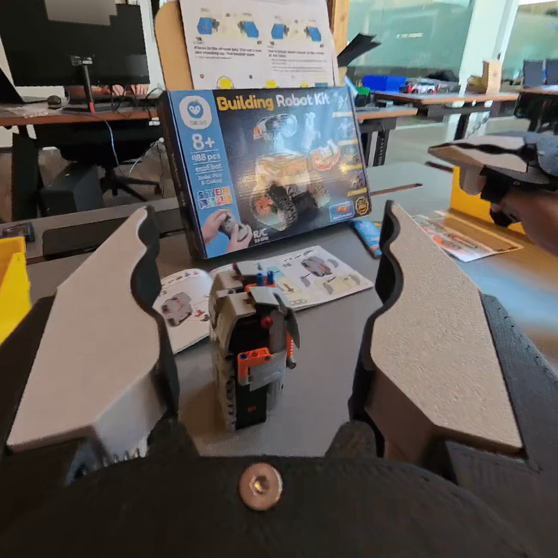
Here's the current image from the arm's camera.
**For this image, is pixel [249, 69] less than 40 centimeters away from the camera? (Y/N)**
N

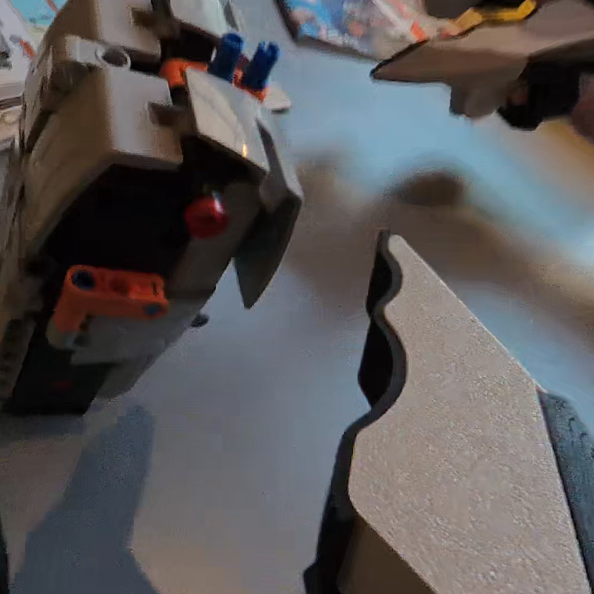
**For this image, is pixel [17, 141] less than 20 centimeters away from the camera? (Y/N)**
Y

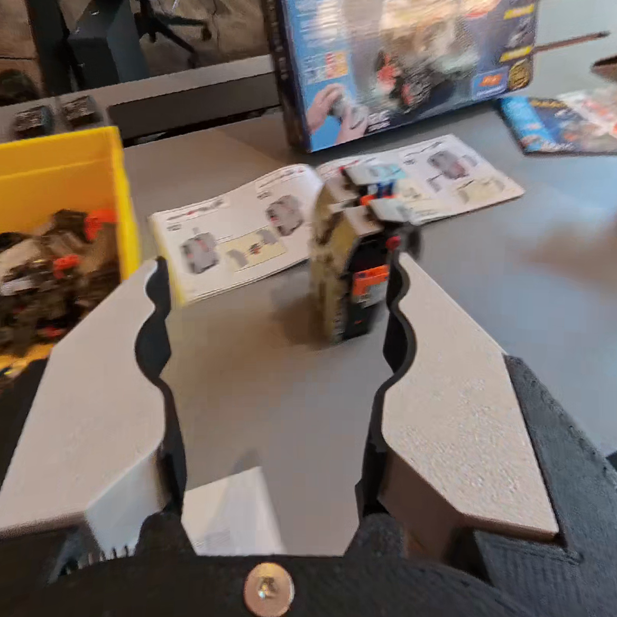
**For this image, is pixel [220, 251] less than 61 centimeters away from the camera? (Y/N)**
Y

